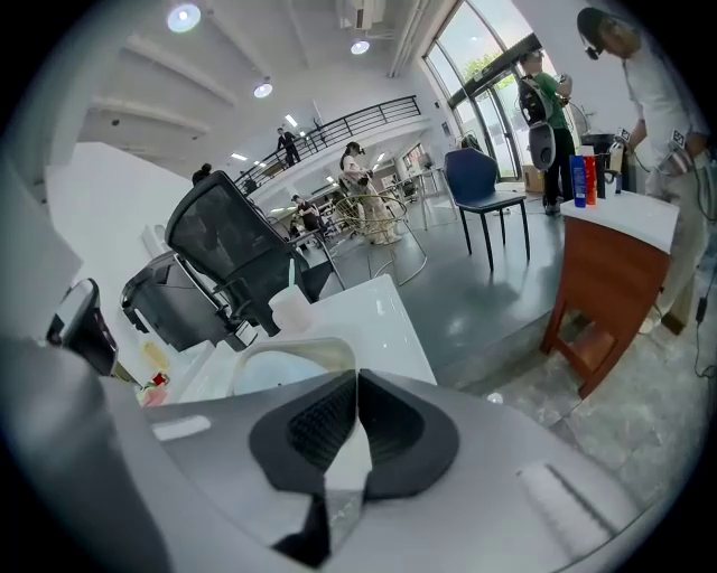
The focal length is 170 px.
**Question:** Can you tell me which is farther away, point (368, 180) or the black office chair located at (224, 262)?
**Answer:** point (368, 180)

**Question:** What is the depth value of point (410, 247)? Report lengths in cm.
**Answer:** Maybe 185 cm.

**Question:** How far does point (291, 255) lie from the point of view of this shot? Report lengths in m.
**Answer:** About 0.62 m from the camera.

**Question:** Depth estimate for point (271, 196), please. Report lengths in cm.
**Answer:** That's 494 cm.

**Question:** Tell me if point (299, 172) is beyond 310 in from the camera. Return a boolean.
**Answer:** false

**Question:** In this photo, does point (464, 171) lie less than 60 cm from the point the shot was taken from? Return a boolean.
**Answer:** false

